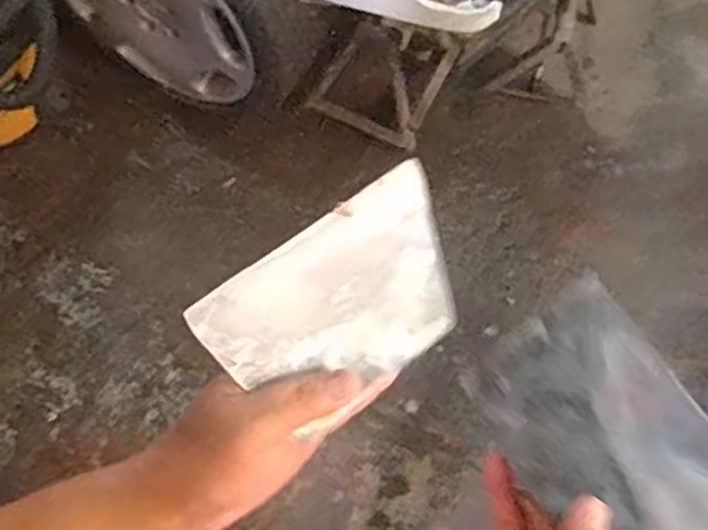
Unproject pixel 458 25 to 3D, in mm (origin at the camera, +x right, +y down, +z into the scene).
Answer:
(184, -423, 1317)

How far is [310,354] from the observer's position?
0.377 metres

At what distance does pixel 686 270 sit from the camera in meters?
1.679

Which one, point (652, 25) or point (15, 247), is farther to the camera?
point (652, 25)

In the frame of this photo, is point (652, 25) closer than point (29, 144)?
No

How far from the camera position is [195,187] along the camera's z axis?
5.714 feet

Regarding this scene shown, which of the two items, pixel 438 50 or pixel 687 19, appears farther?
pixel 687 19

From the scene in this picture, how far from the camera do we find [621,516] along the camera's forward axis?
14.74 inches

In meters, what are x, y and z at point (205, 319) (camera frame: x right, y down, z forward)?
(-0.068, 0.025, 0.342)

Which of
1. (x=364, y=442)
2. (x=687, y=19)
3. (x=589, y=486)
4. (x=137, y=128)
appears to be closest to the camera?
(x=589, y=486)

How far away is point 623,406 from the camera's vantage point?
0.393 metres

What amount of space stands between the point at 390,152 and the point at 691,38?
2.806 ft

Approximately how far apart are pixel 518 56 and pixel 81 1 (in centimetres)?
102.2

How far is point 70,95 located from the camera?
5.332 feet

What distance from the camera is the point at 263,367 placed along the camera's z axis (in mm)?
362

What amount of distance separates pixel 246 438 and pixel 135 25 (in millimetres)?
1502

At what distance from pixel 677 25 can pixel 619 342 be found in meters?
1.775

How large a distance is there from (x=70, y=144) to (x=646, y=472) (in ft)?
5.118

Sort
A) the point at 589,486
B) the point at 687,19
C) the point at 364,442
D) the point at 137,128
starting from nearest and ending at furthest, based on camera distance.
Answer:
the point at 589,486 → the point at 364,442 → the point at 137,128 → the point at 687,19

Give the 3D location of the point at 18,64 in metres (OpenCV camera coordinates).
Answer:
(-0.670, -0.402, 1.493)

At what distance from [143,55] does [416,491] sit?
1126 millimetres

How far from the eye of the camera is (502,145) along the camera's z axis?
1.778m

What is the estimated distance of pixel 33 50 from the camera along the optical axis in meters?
1.502
